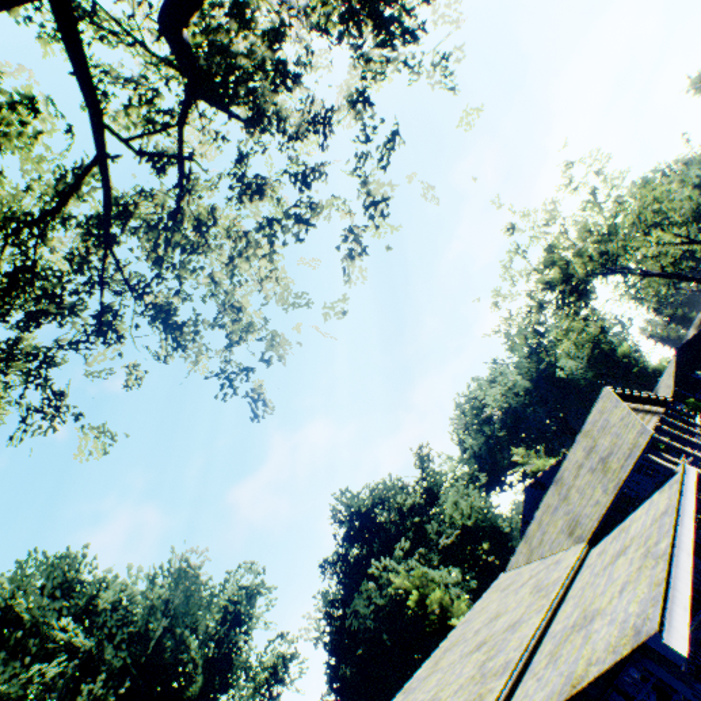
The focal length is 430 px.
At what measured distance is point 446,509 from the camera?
50.7 meters

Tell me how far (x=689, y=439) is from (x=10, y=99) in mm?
23225

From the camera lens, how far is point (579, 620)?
8825 millimetres

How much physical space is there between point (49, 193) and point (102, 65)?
292cm

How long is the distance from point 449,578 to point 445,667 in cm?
3221

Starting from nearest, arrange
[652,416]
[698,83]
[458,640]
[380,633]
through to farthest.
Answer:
1. [458,640]
2. [652,416]
3. [380,633]
4. [698,83]

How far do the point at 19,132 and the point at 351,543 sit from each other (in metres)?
54.6

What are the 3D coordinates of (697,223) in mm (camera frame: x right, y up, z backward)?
(49598, 18059, -66349)

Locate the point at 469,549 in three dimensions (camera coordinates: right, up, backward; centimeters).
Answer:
(1407, -2387, -5143)

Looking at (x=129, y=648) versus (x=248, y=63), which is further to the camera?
(x=129, y=648)

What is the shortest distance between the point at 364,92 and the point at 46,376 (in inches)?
335

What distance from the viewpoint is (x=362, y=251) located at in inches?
273

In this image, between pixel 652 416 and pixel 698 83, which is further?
pixel 698 83

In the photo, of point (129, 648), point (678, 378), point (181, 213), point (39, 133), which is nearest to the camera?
point (39, 133)

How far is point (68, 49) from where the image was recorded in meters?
4.75

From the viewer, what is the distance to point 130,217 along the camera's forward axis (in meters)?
10.0

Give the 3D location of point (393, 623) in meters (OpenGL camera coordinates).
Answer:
(4.29, -27.67, -42.87)

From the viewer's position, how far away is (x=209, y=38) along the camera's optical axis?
619 cm

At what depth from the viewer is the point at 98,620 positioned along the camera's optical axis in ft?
91.0

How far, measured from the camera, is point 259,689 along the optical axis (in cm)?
3123

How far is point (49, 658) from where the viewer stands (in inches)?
1058

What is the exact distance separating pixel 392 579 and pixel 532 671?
3499 centimetres

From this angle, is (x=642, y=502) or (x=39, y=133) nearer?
(x=39, y=133)
